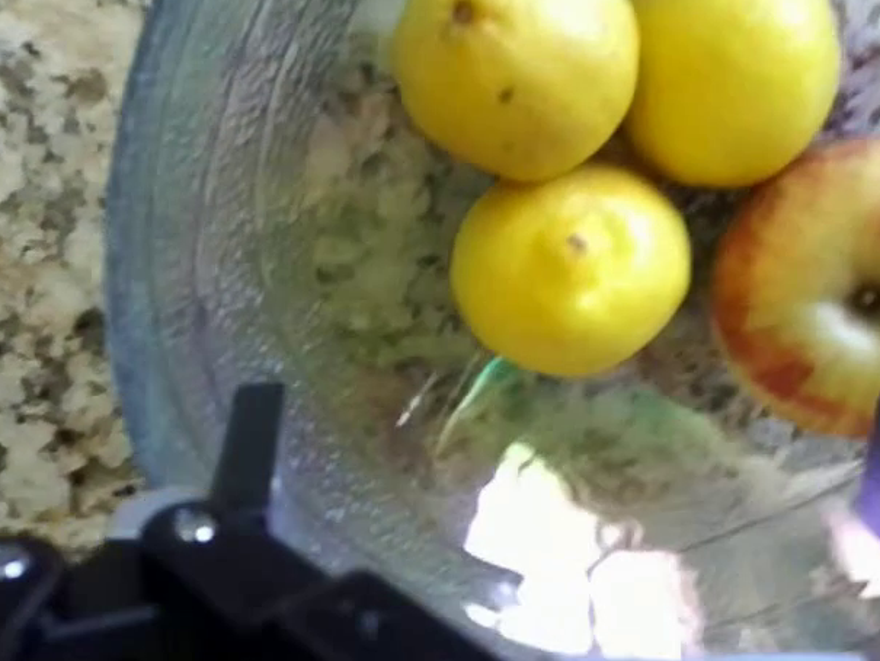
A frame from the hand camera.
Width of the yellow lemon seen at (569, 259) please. 6.4 cm
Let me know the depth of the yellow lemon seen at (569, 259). 26.7 cm
